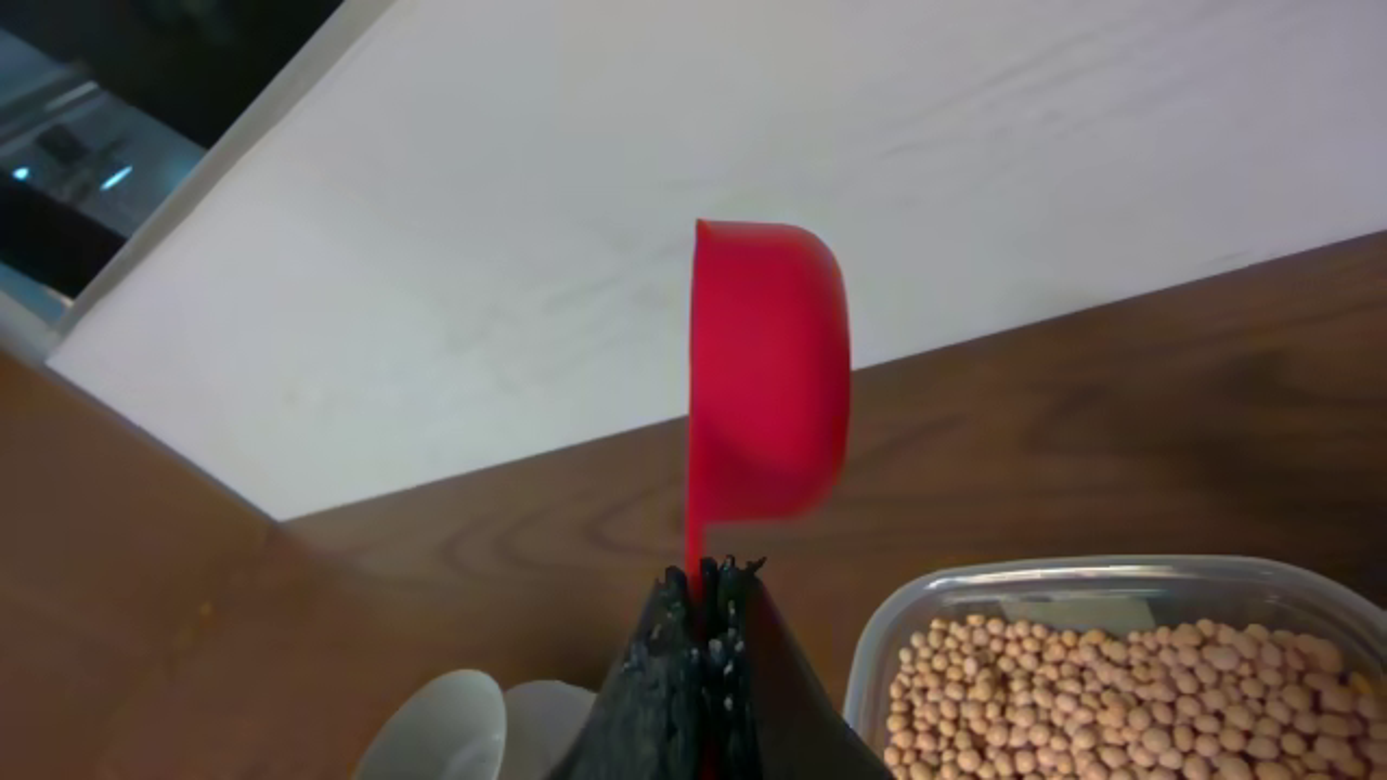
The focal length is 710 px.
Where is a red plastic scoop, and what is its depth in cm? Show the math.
Pixel: (768, 328)
Edges: (691, 400), (847, 404)
Span in the image = sqrt((847 - 691)**2 + (404 - 400)**2) = 156 px
Physical span ~ 2.2 cm
Distance = focal length * physical span / span in the image = 710 * 2.2 / 156 = 10.0 cm
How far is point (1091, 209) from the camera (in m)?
0.38
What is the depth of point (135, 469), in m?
0.93
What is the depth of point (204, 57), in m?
0.54
